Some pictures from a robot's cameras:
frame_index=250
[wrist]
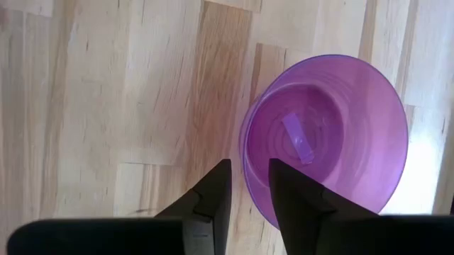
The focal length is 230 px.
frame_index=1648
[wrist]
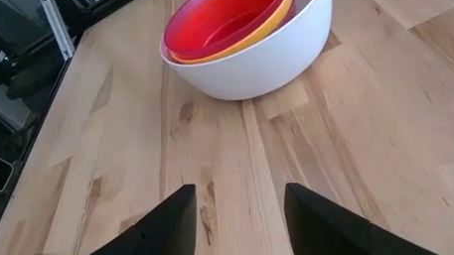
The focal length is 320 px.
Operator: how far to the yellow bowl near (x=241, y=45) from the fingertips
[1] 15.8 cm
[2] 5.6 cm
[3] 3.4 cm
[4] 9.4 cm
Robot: 1
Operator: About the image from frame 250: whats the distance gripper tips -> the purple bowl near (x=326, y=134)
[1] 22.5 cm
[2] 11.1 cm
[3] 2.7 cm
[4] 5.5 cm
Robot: 2
